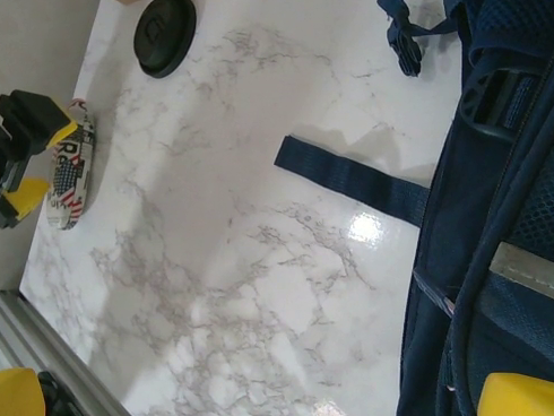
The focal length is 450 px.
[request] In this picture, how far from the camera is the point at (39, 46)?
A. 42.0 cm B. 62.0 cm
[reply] B
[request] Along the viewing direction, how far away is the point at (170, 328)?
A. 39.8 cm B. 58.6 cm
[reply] A
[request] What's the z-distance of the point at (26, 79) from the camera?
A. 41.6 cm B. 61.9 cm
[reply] B
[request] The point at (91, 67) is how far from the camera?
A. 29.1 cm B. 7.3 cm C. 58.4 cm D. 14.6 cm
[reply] C
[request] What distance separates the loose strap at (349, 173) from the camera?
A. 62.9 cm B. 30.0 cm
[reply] B
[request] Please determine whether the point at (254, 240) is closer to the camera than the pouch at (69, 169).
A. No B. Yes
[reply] B
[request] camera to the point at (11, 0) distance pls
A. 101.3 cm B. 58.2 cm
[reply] B
